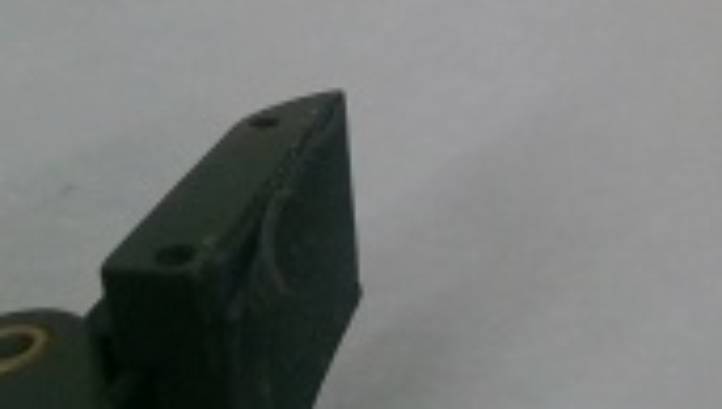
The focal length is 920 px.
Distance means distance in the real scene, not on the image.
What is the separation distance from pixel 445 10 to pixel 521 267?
55 millimetres

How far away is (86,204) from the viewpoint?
0.490 feet

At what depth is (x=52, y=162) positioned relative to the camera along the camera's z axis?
5.97 inches

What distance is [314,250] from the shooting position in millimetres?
91

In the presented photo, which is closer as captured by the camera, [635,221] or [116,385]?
[116,385]

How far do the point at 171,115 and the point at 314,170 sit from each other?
0.07 m

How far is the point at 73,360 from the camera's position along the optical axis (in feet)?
0.23

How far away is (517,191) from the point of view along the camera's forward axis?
163mm

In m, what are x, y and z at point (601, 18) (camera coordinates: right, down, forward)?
(0.051, -0.039, 0.186)

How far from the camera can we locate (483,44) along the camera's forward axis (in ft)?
0.58

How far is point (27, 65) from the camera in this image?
6.24 inches

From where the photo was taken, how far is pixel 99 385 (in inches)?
2.65

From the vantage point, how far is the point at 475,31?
0.585ft

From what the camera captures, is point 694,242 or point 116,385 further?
point 694,242

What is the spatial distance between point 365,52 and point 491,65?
25mm

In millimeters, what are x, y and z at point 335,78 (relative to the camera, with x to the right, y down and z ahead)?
(-4, -23, 167)

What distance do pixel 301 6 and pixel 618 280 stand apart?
0.08m

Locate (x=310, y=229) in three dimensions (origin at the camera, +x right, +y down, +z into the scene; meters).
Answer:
(-0.004, 0.002, 0.088)

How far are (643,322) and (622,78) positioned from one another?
5.3cm

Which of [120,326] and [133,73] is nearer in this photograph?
[120,326]
